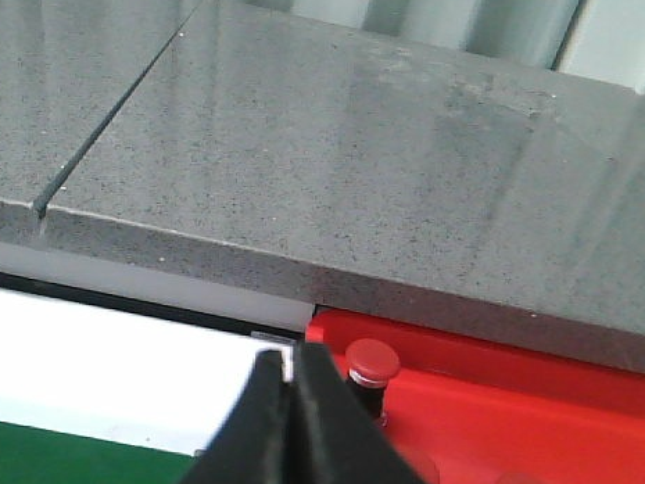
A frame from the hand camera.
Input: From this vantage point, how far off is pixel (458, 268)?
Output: 567 millimetres
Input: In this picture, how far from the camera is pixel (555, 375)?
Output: 582 millimetres
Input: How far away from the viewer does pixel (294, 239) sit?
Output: 545 millimetres
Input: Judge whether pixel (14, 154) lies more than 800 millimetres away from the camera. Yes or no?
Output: no
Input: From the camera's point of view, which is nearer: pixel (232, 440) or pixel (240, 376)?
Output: pixel (232, 440)
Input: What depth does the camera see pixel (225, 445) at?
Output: 83 millimetres
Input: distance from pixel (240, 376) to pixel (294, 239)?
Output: 116 millimetres
